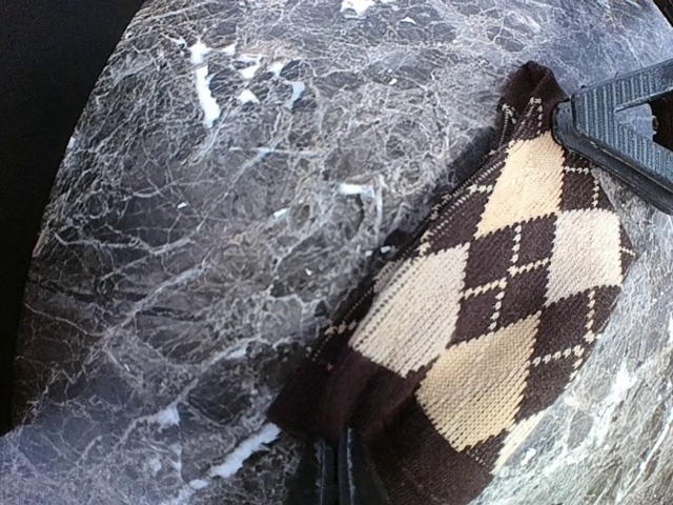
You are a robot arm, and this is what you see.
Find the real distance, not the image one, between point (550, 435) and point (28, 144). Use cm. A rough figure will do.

~21 cm

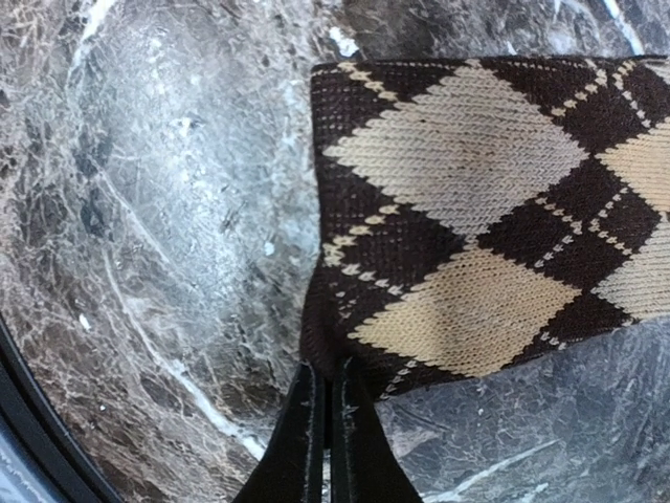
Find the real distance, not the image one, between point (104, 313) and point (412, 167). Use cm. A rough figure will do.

~9 cm

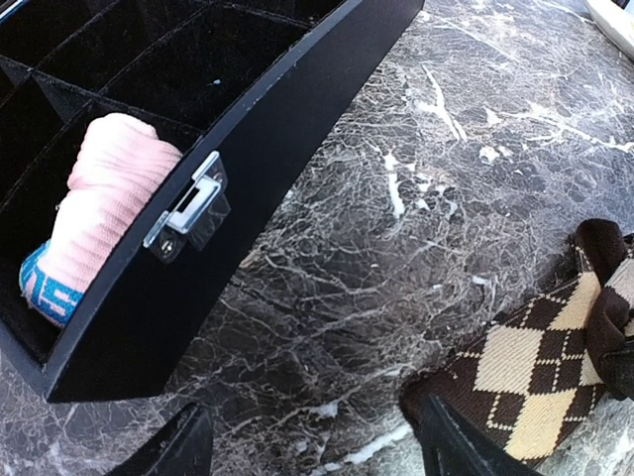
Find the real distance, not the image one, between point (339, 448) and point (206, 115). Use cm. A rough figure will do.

~18 cm

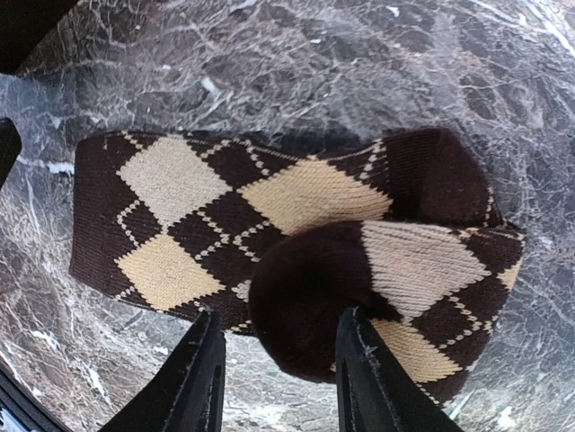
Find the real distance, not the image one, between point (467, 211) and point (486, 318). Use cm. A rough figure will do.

~4 cm

